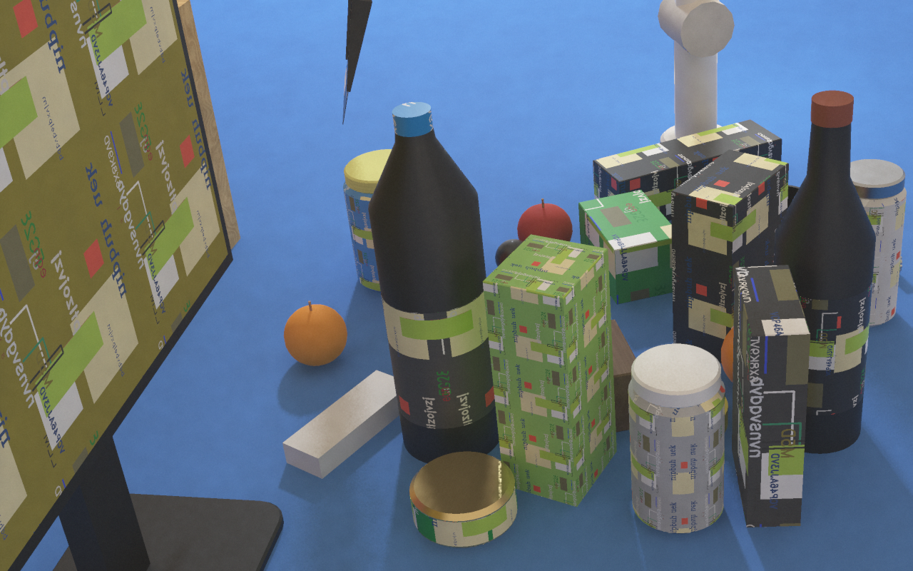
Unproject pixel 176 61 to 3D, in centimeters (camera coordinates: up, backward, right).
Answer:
(17.9, -100.6, -22.4)

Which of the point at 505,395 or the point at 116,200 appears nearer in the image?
the point at 116,200

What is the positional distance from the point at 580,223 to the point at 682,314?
0.211 meters

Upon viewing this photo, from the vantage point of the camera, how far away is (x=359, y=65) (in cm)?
194.4

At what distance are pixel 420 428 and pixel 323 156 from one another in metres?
0.677

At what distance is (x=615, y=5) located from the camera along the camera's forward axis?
206.6 centimetres

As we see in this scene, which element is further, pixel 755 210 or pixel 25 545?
pixel 755 210

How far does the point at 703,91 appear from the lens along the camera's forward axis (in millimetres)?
1469

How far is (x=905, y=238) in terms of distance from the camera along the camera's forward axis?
1.332m

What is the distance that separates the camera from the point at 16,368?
2.588 ft

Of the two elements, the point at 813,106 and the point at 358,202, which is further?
the point at 358,202

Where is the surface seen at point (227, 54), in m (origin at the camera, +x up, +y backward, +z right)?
(0.375, -2.047, -0.372)

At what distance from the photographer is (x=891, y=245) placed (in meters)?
1.149

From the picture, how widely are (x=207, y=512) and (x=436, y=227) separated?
312 mm

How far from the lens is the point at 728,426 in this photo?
108.9 cm

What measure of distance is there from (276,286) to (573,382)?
50.9 centimetres

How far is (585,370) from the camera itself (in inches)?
38.60
